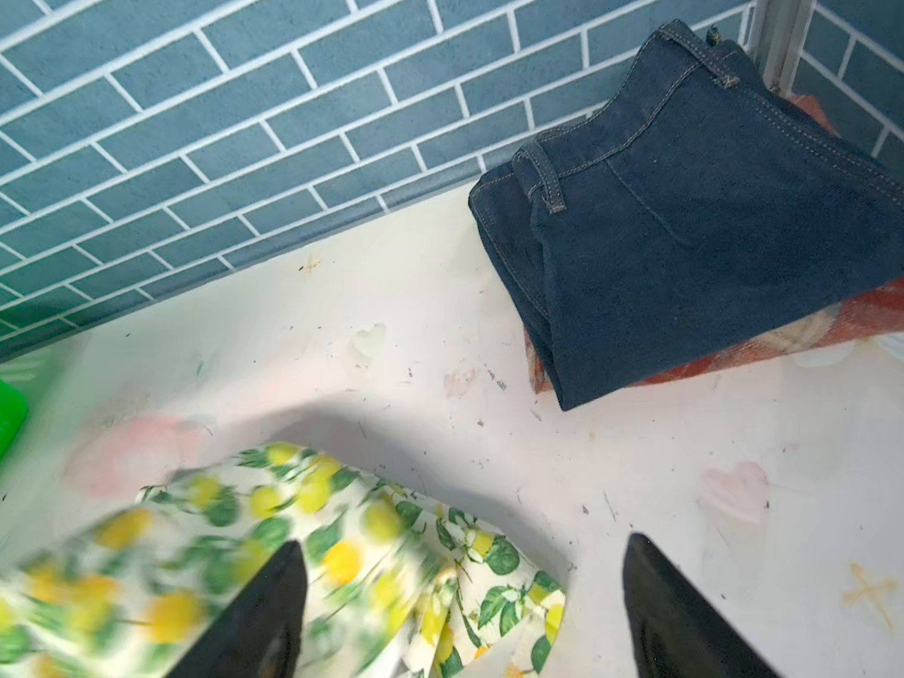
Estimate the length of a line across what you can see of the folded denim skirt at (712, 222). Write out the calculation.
Real size: about 22.4 cm
Edges: (666, 24), (745, 362)
Apparent size = sqrt((745 - 666)^2 + (362 - 24)^2) = 347 px
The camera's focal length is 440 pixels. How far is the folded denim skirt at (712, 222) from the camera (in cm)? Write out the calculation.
Distance = focal length * real size / apparent size = 440 * 22.4 / 347 = 28.4 cm
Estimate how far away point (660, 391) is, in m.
0.31
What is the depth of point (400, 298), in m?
0.43
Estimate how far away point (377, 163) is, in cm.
48.8
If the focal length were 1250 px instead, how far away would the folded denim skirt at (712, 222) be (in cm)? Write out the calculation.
Distance = focal length * real size / apparent size = 1250 * 22.4 / 347 = 80.7 cm
